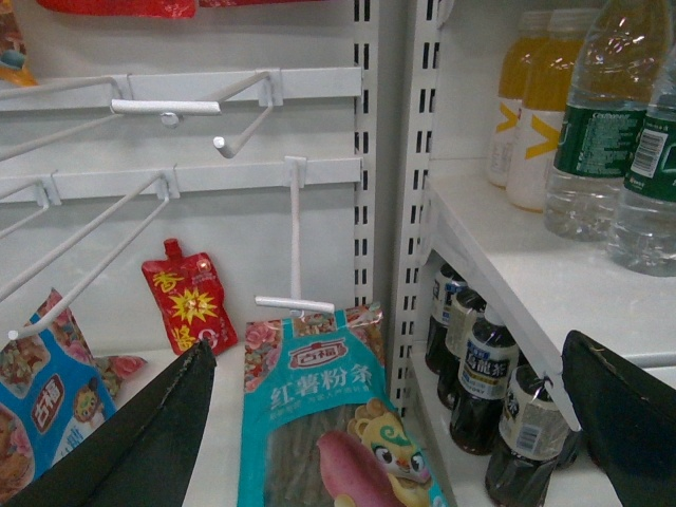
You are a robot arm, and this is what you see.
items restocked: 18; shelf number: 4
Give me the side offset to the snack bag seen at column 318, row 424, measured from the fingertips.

0.037 m left

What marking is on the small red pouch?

It has a yellow starburst shape and yellow writing on it.

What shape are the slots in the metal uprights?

They are narrow vertical rectangles.

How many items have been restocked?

18 items

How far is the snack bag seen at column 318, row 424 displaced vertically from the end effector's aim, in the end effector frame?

0.302 m down

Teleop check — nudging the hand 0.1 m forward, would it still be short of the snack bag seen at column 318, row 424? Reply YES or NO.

YES

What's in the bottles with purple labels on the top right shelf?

Their labels are green, not purple; the liquid is clear.

